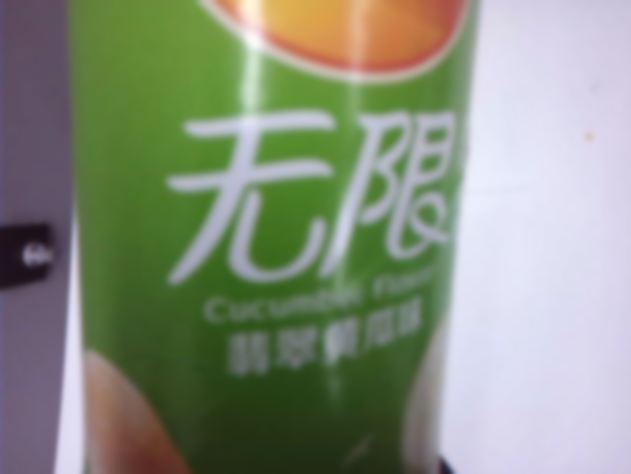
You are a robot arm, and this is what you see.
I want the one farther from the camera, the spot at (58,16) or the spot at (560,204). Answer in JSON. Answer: {"result": "spot at (58,16)"}
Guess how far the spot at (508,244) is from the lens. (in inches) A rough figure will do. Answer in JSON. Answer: {"result_in": 9}
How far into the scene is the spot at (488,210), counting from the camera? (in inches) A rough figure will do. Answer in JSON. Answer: {"result_in": 9}
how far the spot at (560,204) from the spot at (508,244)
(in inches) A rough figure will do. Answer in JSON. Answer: {"result_in": 1}
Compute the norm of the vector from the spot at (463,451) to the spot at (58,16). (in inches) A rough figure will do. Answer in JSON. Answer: {"result_in": 30}
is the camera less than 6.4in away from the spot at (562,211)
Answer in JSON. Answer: {"result": false}
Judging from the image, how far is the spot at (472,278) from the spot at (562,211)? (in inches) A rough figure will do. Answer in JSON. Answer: {"result_in": 2}
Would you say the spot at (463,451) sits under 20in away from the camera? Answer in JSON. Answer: {"result": true}
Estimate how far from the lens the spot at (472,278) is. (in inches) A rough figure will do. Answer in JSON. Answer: {"result_in": 9}
